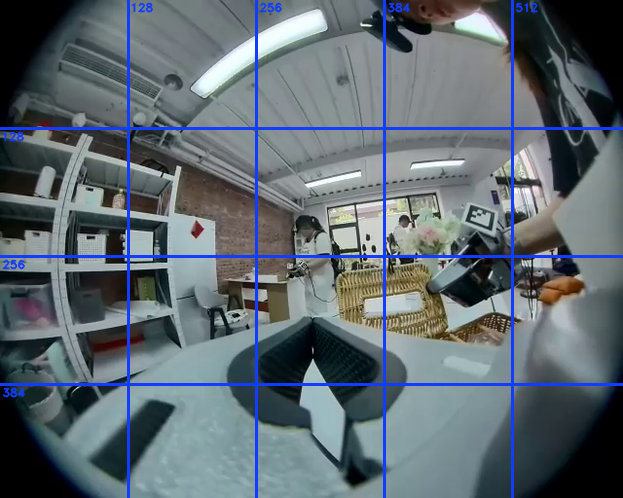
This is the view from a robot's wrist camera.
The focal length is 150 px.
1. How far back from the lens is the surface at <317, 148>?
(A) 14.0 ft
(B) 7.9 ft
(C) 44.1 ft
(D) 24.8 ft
(B)
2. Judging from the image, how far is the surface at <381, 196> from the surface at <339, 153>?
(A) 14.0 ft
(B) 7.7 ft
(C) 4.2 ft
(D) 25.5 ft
(B)
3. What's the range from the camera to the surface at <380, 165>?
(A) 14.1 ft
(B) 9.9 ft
(B)
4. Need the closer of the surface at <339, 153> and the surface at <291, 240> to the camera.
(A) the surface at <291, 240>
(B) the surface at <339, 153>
(B)
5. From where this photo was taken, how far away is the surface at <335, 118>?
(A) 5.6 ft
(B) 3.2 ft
(A)
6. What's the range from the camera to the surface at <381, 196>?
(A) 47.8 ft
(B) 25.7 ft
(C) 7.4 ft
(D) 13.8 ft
(D)
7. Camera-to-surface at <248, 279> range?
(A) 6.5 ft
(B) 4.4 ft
(A)
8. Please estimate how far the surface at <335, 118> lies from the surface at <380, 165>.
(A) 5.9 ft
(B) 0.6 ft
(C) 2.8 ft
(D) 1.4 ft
(A)
